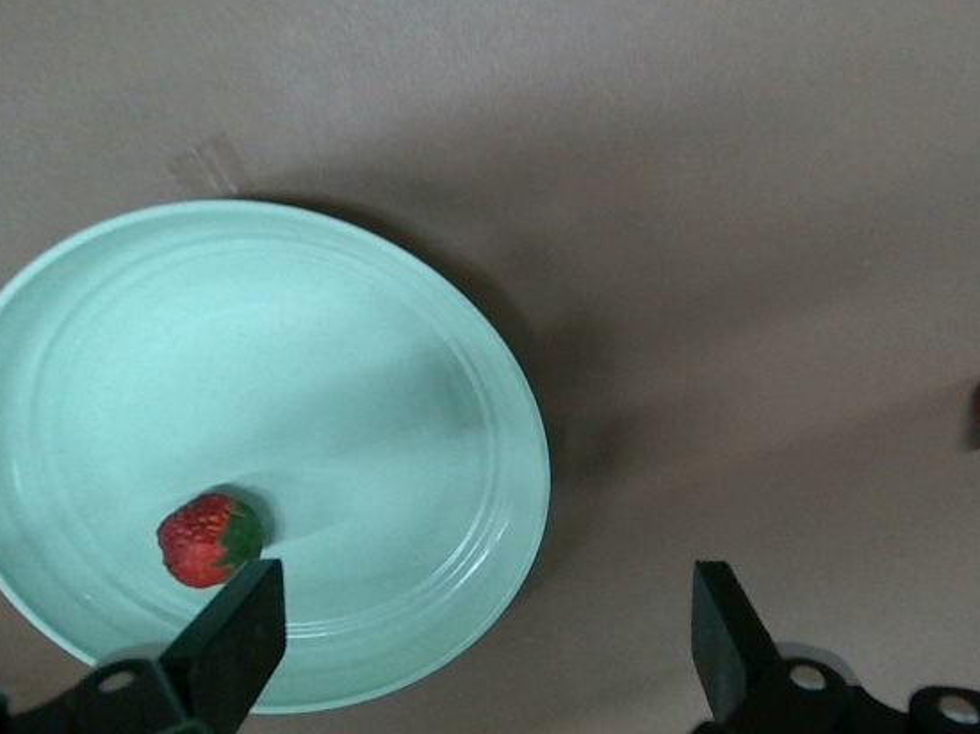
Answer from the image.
Question: How far past the fingertips, in the pointing direction, is the strawberry near (x=214, y=533) (m)?
Answer: 0.071 m

Question: How far is it, along the gripper's heading, from the fingertips to the pale mint-green plate near (x=262, y=350) (m)?
Answer: 0.080 m

Question: What left-right and up-down translation of the end effector aligns it with the pale mint-green plate near (x=262, y=350), leaving depth alone (m)?
Answer: Left by 0.085 m and up by 0.043 m

Question: Estimate the left/right move needed to align the gripper with the strawberry near (x=214, y=533). Measure in m.
Answer: Left by 0.100 m

